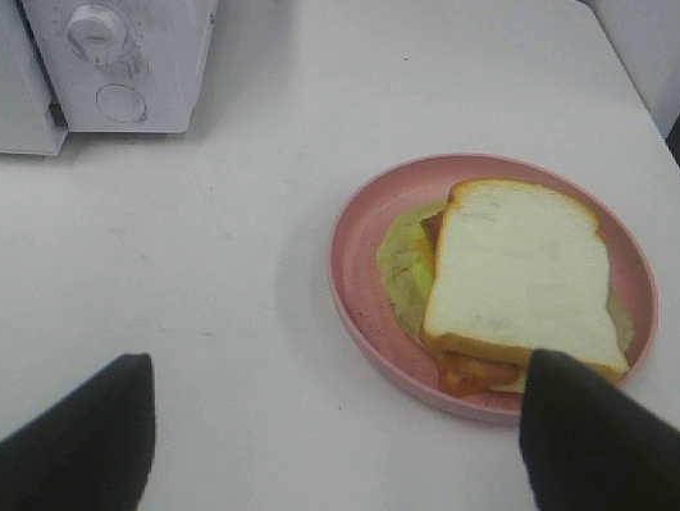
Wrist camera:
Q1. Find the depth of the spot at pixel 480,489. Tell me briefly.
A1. Measured from the camera, the spot at pixel 480,489 is 0.355 m away.

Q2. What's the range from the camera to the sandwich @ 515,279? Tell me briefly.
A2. From where the picture was taken, the sandwich @ 515,279 is about 0.378 m away.

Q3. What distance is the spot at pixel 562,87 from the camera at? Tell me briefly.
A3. The spot at pixel 562,87 lies at roughly 0.587 m from the camera.

